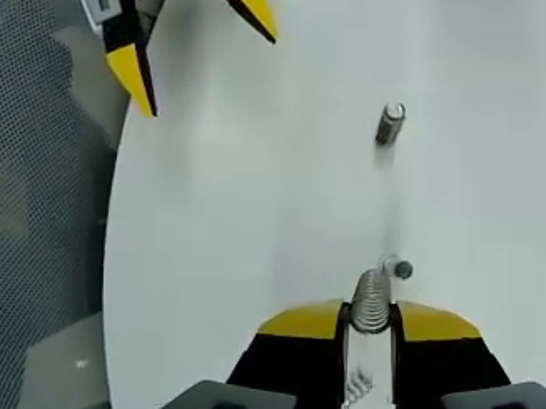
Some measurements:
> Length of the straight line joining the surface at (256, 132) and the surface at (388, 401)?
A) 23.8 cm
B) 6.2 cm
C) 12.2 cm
A) 23.8 cm
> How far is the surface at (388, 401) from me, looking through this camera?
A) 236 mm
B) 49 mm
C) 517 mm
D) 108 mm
A) 236 mm
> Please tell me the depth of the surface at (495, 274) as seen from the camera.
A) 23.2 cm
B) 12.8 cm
A) 23.2 cm
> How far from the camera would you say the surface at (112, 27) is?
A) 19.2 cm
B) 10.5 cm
A) 19.2 cm
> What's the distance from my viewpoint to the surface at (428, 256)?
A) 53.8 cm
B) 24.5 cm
B) 24.5 cm
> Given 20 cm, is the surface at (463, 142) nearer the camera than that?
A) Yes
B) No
B) No
